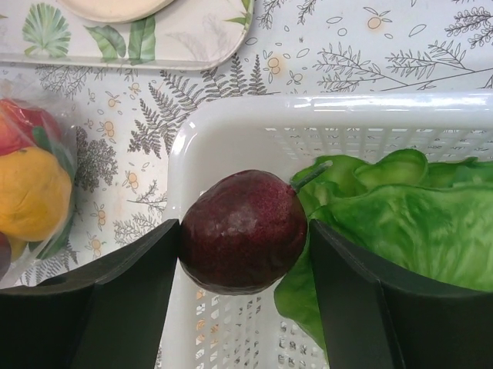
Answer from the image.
<question>On a centred gripper, which side is a bumper pad against the red apple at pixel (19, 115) least needed, left or right?
A: left B: right</question>
<answer>B</answer>
<question>Shifting the gripper to the camera's right: is that moving closer to the red apple?
A: yes B: no</question>
<answer>B</answer>
<question>Does the red apple fail to be farther from the camera than the dark purple fruit at pixel (243, 230)?
A: no B: yes</question>
<answer>A</answer>
